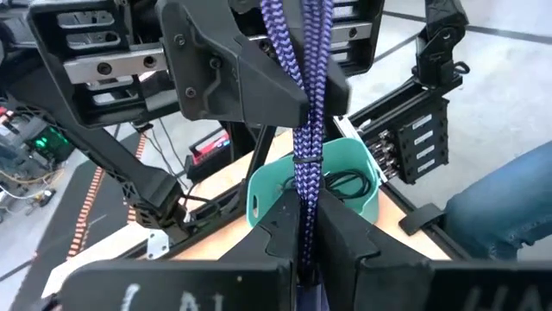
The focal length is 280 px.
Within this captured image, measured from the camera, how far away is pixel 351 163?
46.9 centimetres

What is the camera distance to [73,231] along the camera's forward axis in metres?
2.427

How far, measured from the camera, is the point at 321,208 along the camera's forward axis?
89 millimetres

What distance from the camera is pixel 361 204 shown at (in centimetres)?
45.0

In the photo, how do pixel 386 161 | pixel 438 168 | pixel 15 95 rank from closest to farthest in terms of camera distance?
pixel 15 95
pixel 386 161
pixel 438 168

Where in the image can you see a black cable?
(342, 183)

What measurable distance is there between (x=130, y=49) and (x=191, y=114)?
0.141 feet

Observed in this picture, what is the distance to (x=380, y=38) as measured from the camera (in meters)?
2.753

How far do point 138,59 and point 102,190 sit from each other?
315.2 cm

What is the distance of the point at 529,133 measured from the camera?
52.42 inches

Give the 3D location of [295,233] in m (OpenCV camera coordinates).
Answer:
(0.004, 0.020, 0.073)

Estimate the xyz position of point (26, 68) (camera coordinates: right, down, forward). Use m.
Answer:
(-0.322, -0.114, 0.354)

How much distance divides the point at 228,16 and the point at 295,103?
0.060 metres

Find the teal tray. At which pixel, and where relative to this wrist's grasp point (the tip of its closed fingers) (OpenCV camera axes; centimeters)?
(263,192), offset (-3.6, 4.1, 38.9)

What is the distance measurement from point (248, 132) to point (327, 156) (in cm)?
39.7

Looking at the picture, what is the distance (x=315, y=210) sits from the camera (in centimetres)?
9.4

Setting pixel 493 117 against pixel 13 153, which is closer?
pixel 493 117

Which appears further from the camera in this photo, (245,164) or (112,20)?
(245,164)

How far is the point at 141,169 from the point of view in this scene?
47.7 centimetres
